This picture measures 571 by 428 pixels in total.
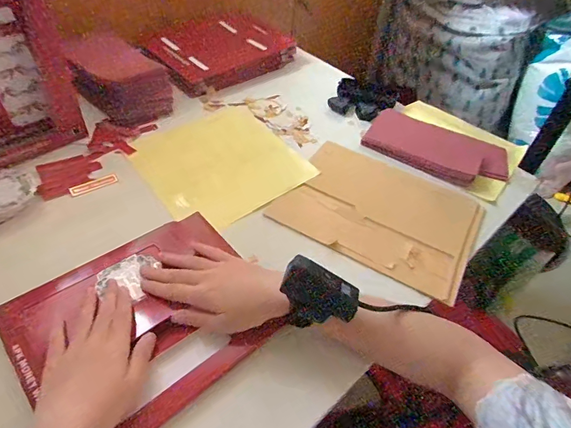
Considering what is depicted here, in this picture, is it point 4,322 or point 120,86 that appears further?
point 120,86

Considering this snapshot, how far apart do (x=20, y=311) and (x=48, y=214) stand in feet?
0.485

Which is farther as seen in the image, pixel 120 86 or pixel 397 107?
pixel 397 107

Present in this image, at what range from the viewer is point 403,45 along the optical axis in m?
1.391

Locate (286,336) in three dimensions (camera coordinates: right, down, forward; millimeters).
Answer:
(1, 126, 399)

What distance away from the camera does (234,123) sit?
0.662 metres

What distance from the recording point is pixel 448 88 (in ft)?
4.552

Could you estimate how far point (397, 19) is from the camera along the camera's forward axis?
1360 millimetres

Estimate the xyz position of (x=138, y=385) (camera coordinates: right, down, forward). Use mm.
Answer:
(-129, 151, 345)

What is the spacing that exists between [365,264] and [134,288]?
0.266 m

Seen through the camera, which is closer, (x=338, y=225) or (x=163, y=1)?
(x=338, y=225)

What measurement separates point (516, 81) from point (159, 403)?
1502 millimetres

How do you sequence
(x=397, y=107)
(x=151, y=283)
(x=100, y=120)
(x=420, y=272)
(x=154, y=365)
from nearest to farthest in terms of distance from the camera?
(x=154, y=365) → (x=151, y=283) → (x=420, y=272) → (x=100, y=120) → (x=397, y=107)

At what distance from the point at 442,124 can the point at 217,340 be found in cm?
54.6

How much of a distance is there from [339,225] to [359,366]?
184mm

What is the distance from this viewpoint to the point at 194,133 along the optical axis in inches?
25.27

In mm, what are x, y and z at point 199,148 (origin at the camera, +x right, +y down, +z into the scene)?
(-137, -105, 626)

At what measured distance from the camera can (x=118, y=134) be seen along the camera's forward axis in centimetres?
60.9

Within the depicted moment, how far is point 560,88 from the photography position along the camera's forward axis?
1.164 metres

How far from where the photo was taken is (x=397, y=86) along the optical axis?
1.471 meters

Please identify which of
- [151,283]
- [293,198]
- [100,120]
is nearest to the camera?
[151,283]

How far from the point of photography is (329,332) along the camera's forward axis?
39.7 centimetres

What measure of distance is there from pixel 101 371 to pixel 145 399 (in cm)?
4.6
